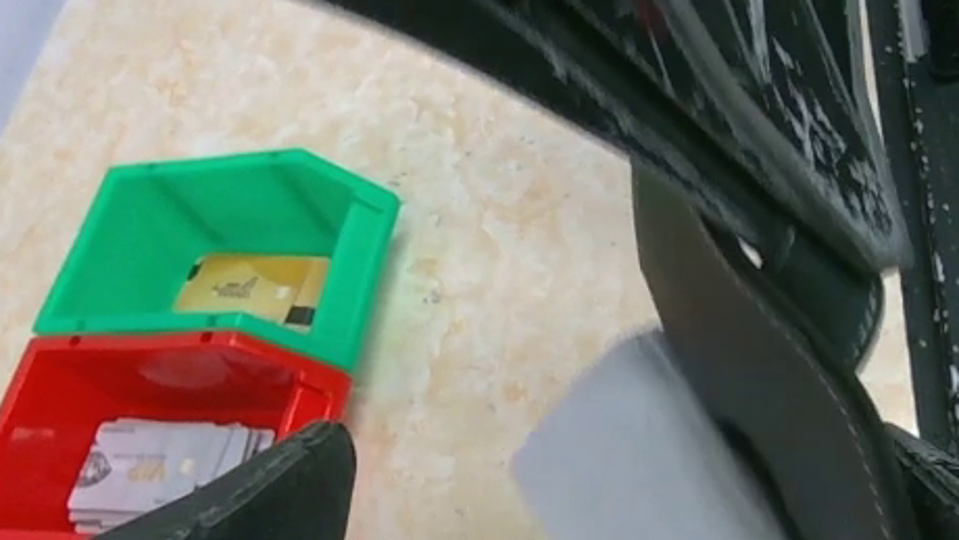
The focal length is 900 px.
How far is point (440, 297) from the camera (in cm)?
54.2
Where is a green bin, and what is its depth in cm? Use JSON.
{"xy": [251, 205], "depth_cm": 55.8}
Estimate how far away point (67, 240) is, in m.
0.663
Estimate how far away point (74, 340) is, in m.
0.496
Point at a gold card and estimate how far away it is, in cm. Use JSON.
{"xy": [238, 284], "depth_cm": 57.6}
